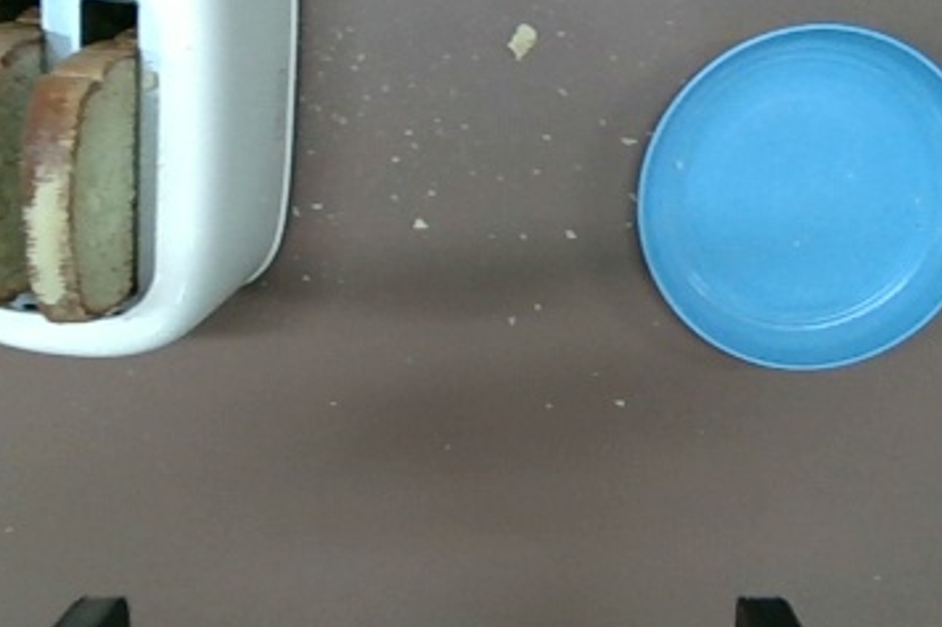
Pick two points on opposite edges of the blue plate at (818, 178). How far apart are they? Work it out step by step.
Actual size: about 19.8 cm
Opposite edges: (813, 27), (813, 369)
Size in pixels = 369 - 27 = 342 px
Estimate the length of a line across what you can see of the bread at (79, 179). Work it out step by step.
Actual size: about 10.5 cm
Opposite edges: (79, 51), (79, 321)
Size in pixels = 321 - 51 = 270 px
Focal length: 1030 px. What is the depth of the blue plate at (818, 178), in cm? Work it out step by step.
Depth = focal length * actual size / size in pixels = 1030 * 19.8 / 342 = 59.6 cm
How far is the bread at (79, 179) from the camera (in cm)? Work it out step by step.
Depth = focal length * actual size / size in pixels = 1030 * 10.5 / 270 = 40.1 cm
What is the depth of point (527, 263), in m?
0.612
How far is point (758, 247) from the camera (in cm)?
60.3
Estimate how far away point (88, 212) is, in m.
0.388
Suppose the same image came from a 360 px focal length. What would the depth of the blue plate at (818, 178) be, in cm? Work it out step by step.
Depth = focal length * actual size / size in pixels = 360 * 19.8 / 342 = 20.8 cm
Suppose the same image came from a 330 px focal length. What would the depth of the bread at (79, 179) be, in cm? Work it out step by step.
Depth = focal length * actual size / size in pixels = 330 * 10.5 / 270 = 12.8 cm
